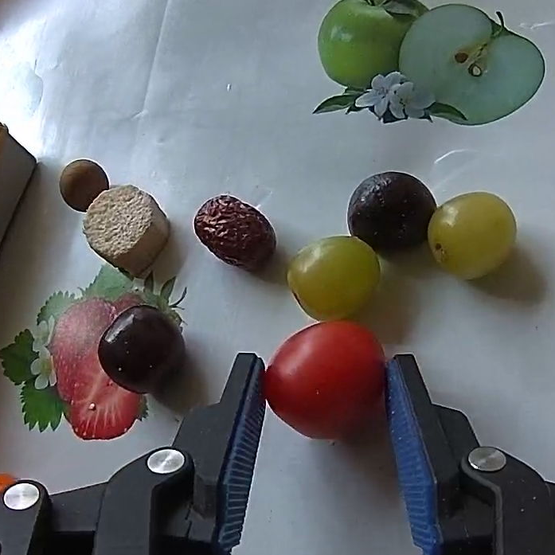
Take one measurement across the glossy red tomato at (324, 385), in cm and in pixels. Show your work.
Physical span ~ 3.0 cm
Endpoints: (324, 322), (324, 438)
Apparent span = 438 - 322 = 116 px
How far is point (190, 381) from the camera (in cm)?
15.3
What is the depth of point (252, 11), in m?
0.208
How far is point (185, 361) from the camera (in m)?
0.157
